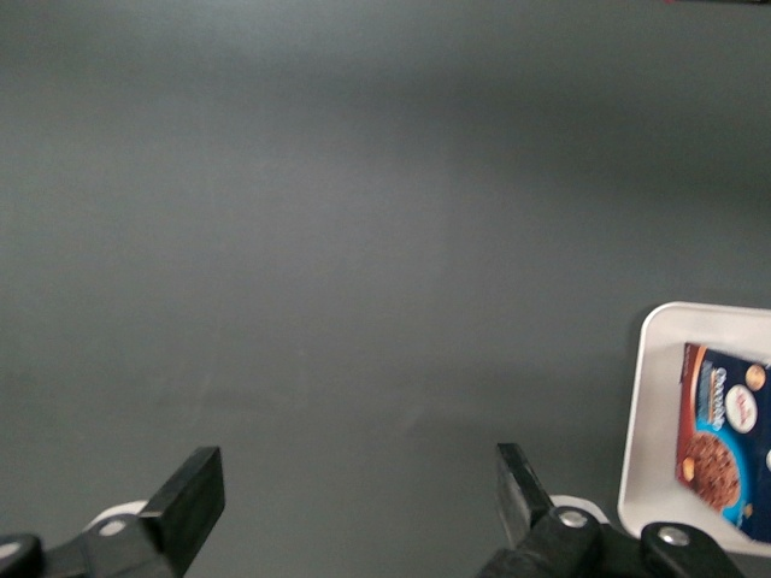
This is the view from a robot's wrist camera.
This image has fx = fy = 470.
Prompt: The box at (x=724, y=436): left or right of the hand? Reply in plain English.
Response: Horizontally, the box at (x=724, y=436) is offset from the gripper to the right.

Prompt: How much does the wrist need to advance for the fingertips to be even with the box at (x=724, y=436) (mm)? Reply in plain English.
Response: The remaining forward travel before the fingers are even with the box at (x=724, y=436) is 236 millimeters.

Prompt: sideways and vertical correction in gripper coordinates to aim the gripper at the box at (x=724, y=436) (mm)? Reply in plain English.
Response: The sideways and vertical offset from the gripper's axis to the box at (x=724, y=436) is 315 millimeters right and 115 millimeters down.

